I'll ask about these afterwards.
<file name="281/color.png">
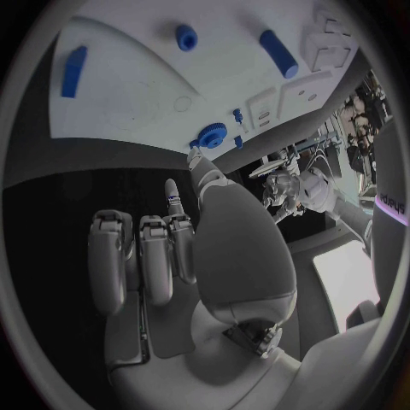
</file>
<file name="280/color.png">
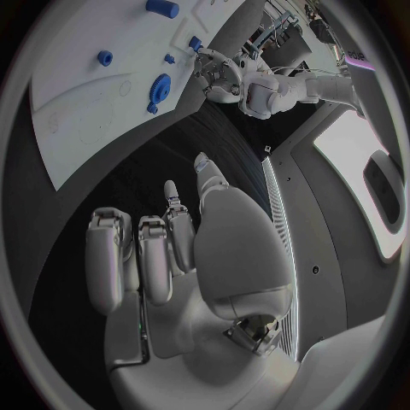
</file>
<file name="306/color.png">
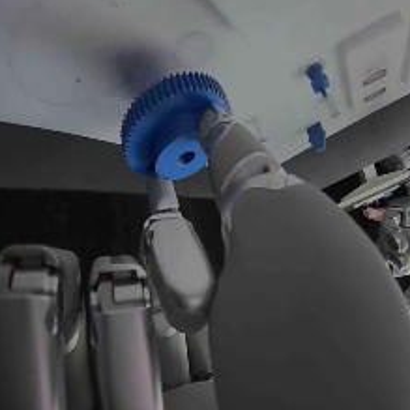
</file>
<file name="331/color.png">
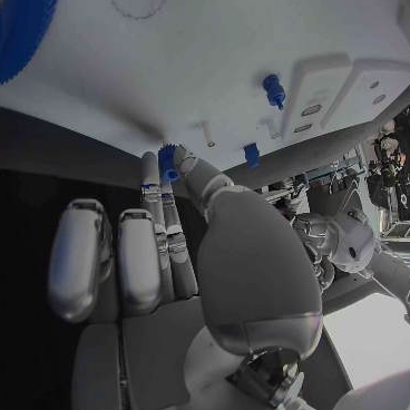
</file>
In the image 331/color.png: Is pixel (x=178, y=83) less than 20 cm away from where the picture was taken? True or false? true
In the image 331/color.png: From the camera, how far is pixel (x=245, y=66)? Maybe 8.3 cm.
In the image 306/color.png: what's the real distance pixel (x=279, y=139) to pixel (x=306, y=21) The distance is about 15.9 cm.
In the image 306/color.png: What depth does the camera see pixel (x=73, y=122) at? Somewhere near 14.9 cm.
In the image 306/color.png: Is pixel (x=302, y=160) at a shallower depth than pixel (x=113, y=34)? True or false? false
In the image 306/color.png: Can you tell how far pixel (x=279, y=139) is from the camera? That's 28.2 cm.
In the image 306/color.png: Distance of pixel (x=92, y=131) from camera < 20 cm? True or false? true
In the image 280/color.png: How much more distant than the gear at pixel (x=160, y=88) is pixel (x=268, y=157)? Pixel (x=268, y=157) is farther by 261.8 cm.
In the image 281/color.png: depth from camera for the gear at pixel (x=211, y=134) It's 20.0 cm away.
